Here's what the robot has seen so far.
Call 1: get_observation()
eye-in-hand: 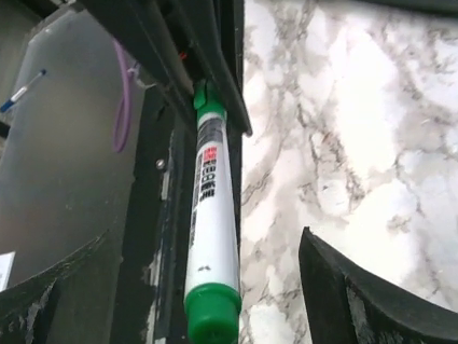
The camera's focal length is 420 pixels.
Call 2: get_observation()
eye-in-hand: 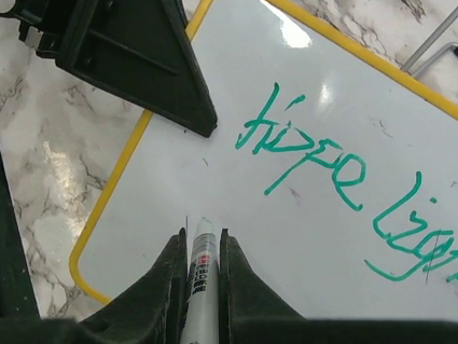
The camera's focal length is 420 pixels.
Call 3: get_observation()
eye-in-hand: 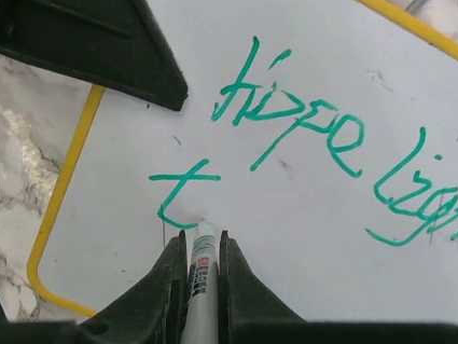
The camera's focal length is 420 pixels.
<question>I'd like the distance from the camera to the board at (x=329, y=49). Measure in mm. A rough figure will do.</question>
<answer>181 millimeters.</answer>
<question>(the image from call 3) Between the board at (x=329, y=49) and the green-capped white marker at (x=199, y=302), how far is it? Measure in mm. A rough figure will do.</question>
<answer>124 millimeters.</answer>
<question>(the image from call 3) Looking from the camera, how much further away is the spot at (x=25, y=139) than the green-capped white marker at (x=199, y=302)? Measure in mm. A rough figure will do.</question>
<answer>180 millimeters.</answer>
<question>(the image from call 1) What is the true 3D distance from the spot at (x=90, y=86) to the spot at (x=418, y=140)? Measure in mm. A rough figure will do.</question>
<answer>532 millimeters.</answer>
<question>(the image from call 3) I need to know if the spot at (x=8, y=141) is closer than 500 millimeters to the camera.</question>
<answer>Yes.</answer>
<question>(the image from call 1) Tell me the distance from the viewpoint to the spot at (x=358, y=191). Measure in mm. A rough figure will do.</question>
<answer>343 millimeters.</answer>
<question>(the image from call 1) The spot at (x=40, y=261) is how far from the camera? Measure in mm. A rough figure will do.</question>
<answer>567 millimeters.</answer>
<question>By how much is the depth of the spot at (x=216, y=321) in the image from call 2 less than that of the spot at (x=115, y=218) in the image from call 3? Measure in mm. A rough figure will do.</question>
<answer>109 millimeters.</answer>
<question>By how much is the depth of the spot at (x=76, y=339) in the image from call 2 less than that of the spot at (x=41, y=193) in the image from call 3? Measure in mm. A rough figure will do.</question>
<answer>243 millimeters.</answer>
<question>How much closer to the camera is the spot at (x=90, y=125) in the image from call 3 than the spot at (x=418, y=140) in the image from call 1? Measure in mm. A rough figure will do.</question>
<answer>141 millimeters.</answer>
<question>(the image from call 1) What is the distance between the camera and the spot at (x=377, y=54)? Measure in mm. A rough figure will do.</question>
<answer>391 millimeters.</answer>
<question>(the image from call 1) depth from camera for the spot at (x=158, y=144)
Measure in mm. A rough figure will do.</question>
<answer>522 millimeters.</answer>
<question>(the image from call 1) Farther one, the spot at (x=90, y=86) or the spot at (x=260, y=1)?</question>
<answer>The spot at (x=90, y=86).</answer>
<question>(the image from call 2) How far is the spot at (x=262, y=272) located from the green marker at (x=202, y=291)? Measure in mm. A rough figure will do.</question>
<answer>139 millimeters.</answer>
